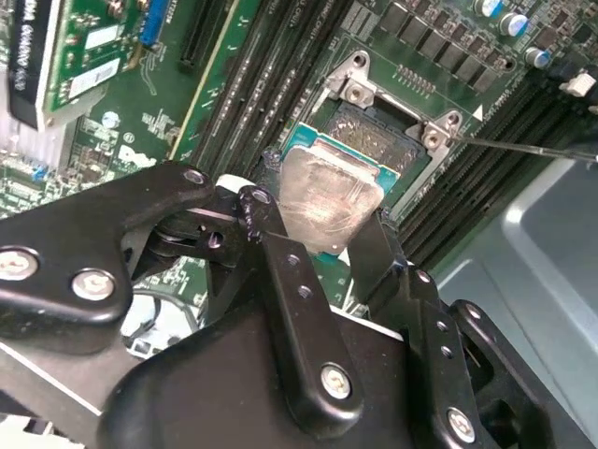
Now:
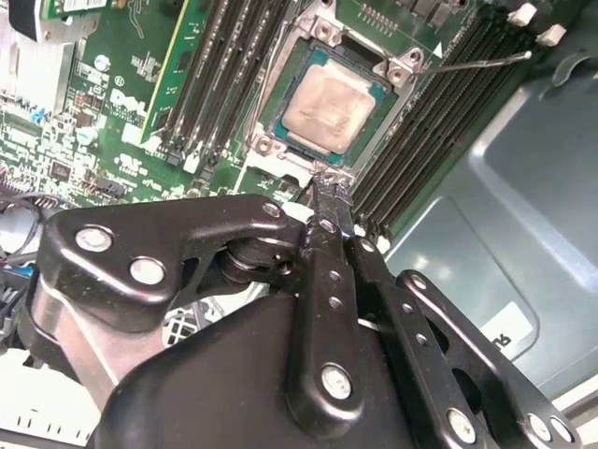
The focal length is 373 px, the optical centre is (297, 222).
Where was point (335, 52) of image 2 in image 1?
[366, 114]
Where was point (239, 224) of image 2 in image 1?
moved
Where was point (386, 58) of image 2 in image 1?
[421, 122]
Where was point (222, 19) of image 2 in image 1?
[243, 78]
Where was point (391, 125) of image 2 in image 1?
[422, 187]
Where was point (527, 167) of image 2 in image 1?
[574, 248]
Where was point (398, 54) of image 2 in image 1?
[435, 116]
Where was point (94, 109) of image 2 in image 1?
[102, 165]
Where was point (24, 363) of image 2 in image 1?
[25, 428]
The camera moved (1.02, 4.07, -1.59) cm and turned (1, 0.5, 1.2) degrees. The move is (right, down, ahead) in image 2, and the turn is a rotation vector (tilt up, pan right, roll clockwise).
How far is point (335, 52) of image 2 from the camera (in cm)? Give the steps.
In image 1: (366, 114)
Lens distortion: small
Corrected for the turn = (366, 114) rotated by (-1, -0.5, -1.2) degrees = (360, 120)
Shift in y = 120 - 52 = 68 px
Pixels from centre = 120 - 222 = -102 px
Depth = (focal length · move down - pixels from centre · move ahead) / shift = (373 · 4.07 - (-102) · (-1.59)) / 68 = (1518.11 - 162.18) / 68 = 1355.93 / 68 = 19.9 cm
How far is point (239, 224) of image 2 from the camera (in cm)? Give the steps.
In image 1: it moved, so can't triangulate
Estimated depth ≈ 9.9 cm
